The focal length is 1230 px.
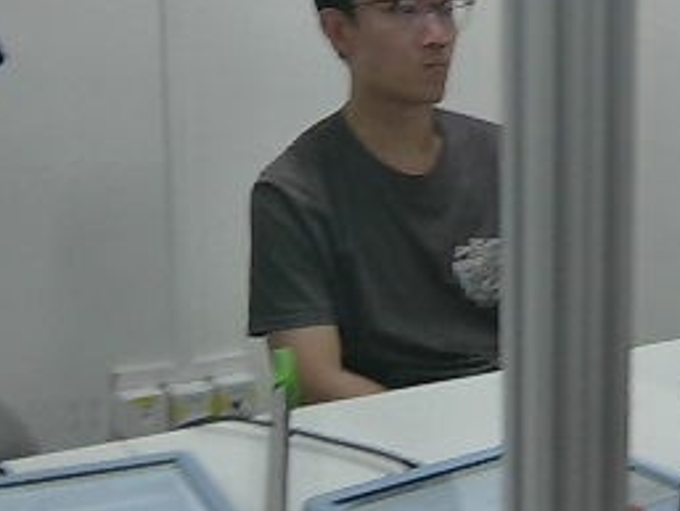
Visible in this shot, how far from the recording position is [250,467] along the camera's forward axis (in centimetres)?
108.9

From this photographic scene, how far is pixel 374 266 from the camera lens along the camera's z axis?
65.75 inches

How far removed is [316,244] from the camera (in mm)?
1650

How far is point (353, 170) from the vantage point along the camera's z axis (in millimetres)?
1665

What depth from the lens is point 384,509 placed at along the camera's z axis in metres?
0.975

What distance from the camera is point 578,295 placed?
0.566 meters

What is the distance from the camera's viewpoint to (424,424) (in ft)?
3.783

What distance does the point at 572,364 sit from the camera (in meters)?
0.568
